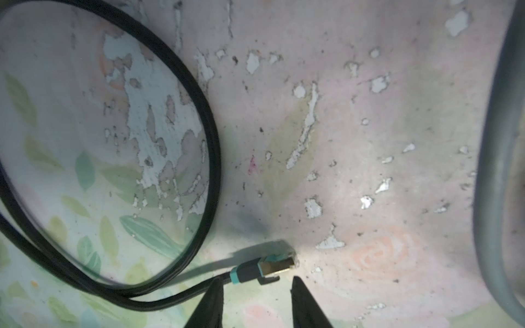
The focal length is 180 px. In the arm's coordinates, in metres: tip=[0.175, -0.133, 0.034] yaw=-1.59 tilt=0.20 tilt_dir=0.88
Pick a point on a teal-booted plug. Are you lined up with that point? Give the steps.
Teal-booted plug: pixel (270, 265)
Where the gripper would land: (261, 243)
Error right in the image ≈ 0.006 m
Error up in the image ≈ -0.010 m
Image right, in the arm's axes = (cos(yaw), sin(yaw)) = (cos(-1.59), sin(-1.59)) = (-0.019, -1.000)
Image up, in the arm's axes = (-sin(yaw), cos(yaw)) = (1.000, -0.019)
Move = error right * image right + error up * image up = 0.006 * (-0.019, -1.000) + (-0.010) * (1.000, -0.019) = (-0.010, -0.006) m
Target = tip + move = (0.175, -0.133) + (-0.010, -0.006) = (0.165, -0.139) m
Distance to move = sqrt((-0.010)^2 + (-0.006)^2) = 0.012 m
Lined up (within 0.02 m)? 0.012 < 0.02, so yes
